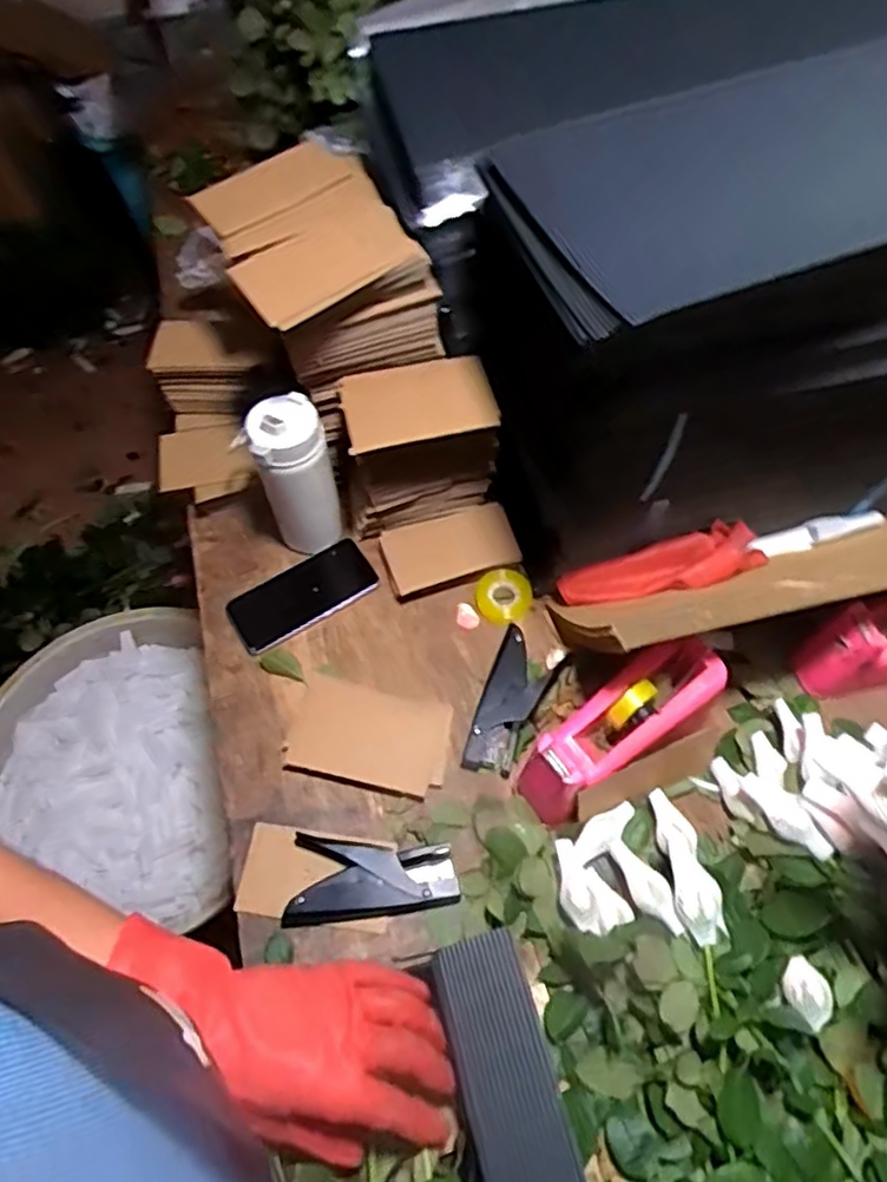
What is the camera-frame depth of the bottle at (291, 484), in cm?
78.9
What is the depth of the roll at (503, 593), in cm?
80.8
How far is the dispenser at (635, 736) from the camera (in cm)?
66.7
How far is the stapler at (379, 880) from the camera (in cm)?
66.9
